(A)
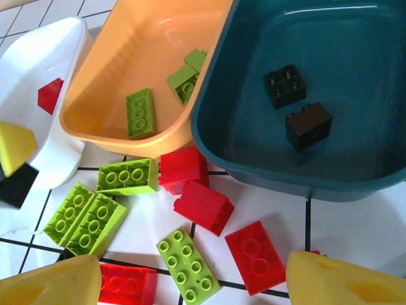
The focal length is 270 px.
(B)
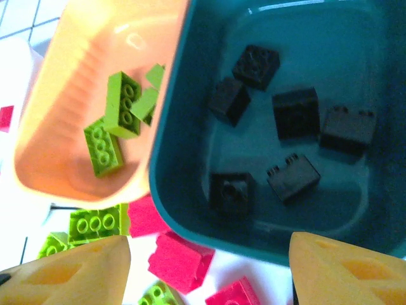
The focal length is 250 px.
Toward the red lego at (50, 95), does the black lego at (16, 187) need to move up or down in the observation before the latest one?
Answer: Up.
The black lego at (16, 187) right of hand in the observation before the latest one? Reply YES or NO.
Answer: NO.
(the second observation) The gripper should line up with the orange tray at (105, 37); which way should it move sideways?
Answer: Left.
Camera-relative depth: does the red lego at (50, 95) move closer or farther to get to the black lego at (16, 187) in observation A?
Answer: Closer.
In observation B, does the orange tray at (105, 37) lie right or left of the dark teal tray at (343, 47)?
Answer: Left.
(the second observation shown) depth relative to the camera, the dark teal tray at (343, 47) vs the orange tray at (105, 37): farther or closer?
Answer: Closer.
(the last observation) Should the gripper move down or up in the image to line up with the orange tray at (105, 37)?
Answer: Up.
